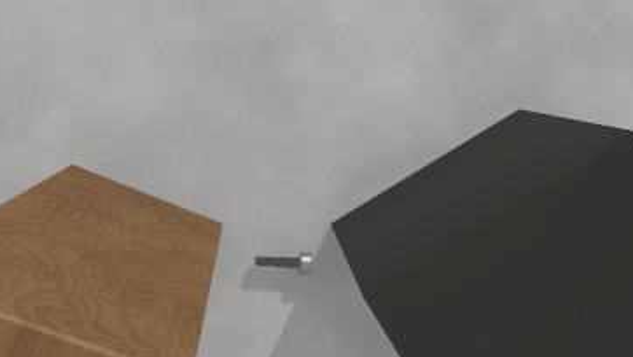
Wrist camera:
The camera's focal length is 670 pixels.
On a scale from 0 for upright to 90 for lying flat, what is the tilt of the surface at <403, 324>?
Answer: approx. 90 degrees
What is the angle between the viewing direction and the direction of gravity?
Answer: approx. 11 degrees
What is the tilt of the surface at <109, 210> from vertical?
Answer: approx. 0 degrees
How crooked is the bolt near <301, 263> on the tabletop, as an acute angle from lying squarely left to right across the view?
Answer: approx. 5 degrees
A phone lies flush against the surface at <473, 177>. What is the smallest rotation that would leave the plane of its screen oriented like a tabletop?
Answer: approx. 90 degrees
